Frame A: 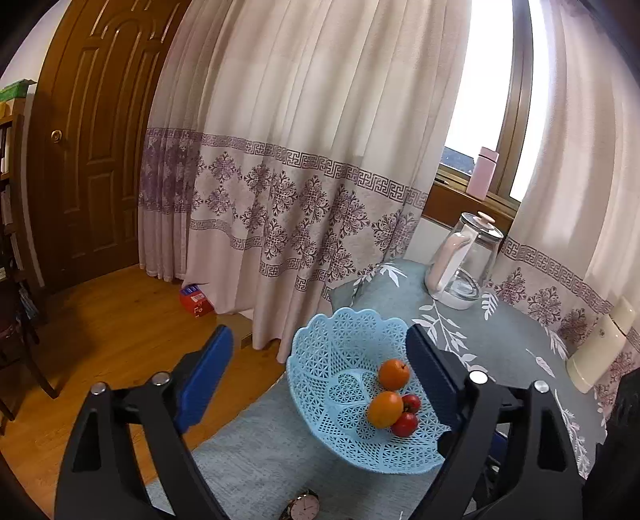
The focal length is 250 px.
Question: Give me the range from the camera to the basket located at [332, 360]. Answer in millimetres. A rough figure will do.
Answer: About 280 mm from the camera.

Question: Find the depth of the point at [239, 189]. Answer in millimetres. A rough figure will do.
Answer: Estimated at 917 mm.

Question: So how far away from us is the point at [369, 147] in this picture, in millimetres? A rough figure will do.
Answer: Roughly 636 mm from the viewpoint.

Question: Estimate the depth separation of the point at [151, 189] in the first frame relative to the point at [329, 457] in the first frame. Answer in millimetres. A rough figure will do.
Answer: By about 879 mm.

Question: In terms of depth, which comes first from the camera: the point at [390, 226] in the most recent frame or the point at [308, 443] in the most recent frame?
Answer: Should be the point at [308, 443] in the most recent frame.

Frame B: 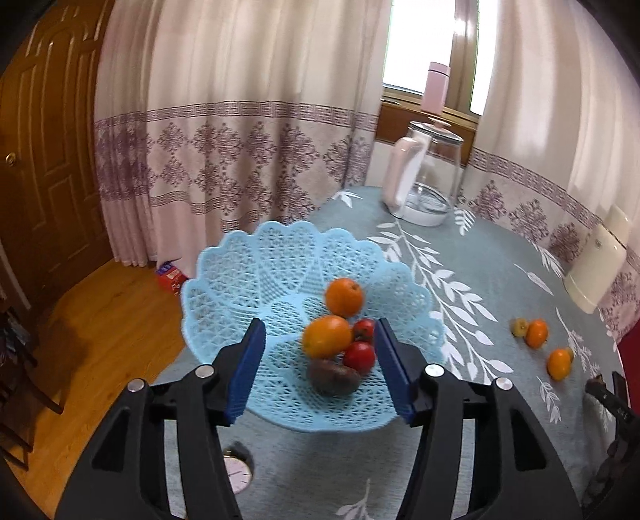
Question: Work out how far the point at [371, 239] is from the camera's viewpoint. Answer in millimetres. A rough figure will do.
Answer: Depth: 366 mm.

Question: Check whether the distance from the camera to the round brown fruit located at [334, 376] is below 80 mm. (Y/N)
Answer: N

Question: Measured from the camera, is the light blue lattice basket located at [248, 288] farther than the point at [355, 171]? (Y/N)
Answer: N

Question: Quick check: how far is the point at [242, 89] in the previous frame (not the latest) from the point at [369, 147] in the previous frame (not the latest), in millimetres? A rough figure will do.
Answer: Best guess: 635 mm.

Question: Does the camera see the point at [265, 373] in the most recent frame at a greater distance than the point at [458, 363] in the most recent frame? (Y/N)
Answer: N

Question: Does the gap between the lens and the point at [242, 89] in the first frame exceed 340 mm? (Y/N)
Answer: Y

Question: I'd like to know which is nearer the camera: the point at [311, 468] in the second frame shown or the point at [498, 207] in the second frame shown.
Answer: That would be the point at [311, 468] in the second frame shown.

